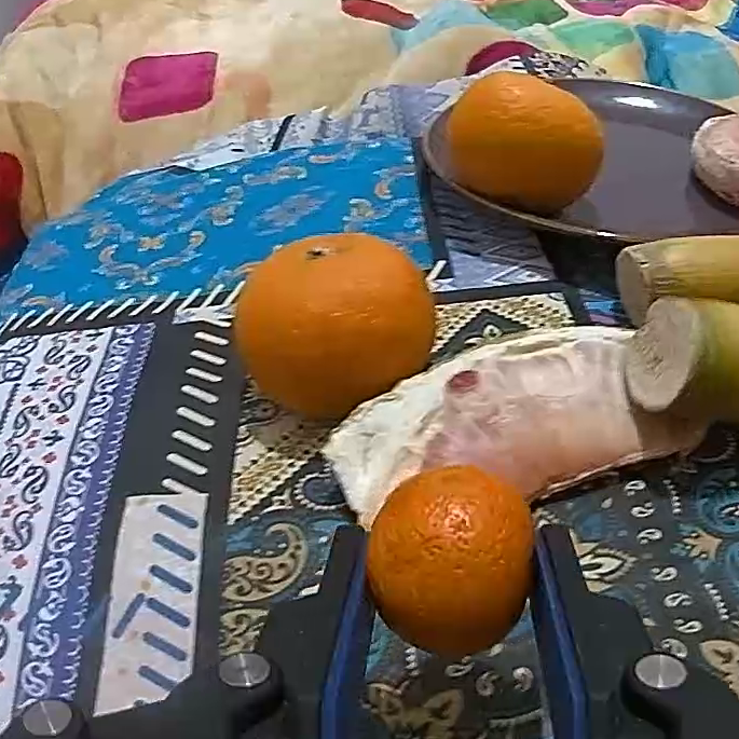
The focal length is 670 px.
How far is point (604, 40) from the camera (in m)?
0.58
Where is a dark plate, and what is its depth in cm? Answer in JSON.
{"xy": [647, 195], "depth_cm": 29.9}
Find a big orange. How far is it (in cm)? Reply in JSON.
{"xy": [336, 317], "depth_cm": 18.3}
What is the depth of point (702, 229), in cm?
27.4
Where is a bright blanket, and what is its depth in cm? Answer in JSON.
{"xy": [150, 54], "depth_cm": 52.2}
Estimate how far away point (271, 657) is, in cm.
8.1
